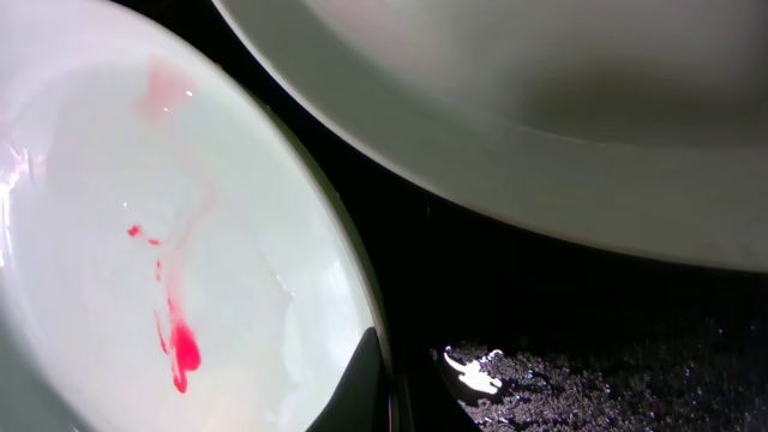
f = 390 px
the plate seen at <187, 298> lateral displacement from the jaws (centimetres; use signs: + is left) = 6
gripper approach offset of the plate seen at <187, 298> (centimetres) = 2
